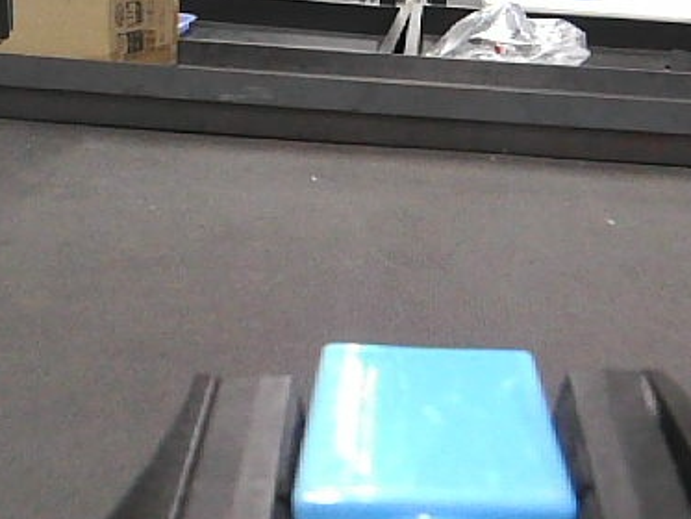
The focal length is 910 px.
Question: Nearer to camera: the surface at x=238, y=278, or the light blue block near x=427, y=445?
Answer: the light blue block near x=427, y=445

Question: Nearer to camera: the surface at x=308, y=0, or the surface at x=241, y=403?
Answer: the surface at x=241, y=403

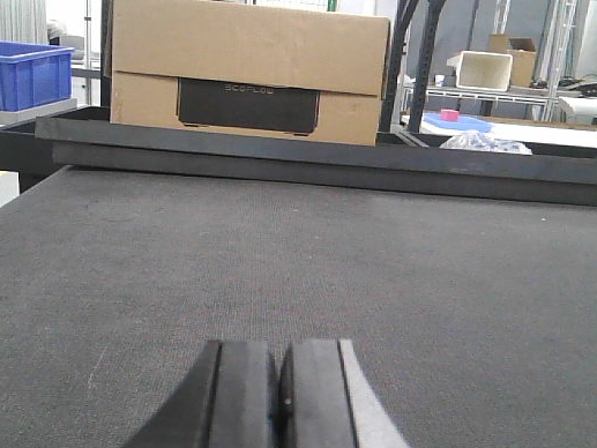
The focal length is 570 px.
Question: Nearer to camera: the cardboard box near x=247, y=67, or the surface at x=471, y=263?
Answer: the surface at x=471, y=263

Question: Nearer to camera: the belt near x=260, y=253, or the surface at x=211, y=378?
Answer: the surface at x=211, y=378

